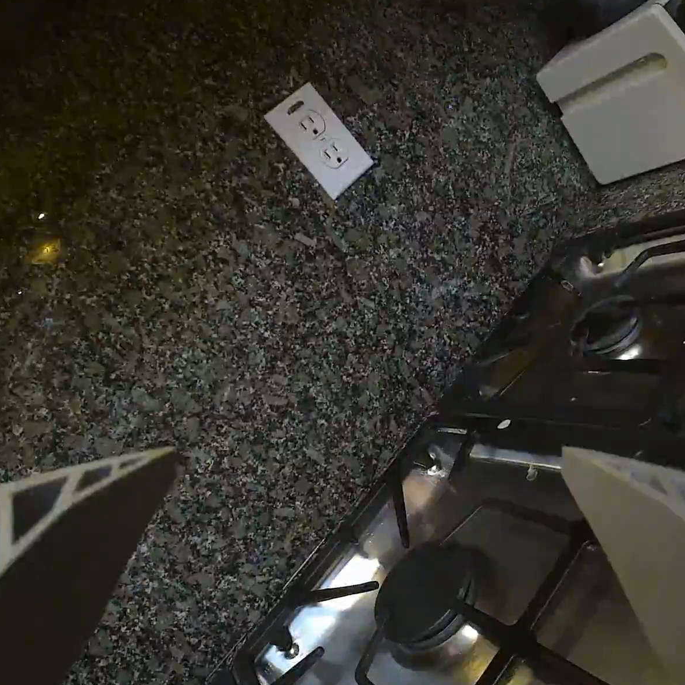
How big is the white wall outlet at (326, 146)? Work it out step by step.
Real size ~ 11.1 cm
Endpoints: (285, 98), (354, 180)
Size in the image = sqrt((354 - 285)**2 + (180 - 98)**2) = 107 px
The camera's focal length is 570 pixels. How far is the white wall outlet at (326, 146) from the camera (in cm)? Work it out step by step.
Distance from the camera = focal length * real size / size in the image = 570 * 11.1 / 107 = 59.1 cm
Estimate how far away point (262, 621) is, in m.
0.48
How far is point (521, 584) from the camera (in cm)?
33.1
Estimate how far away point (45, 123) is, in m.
0.48
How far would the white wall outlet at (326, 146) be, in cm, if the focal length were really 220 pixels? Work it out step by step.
Distance from the camera = focal length * real size / size in the image = 220 * 11.1 / 107 = 22.8 cm
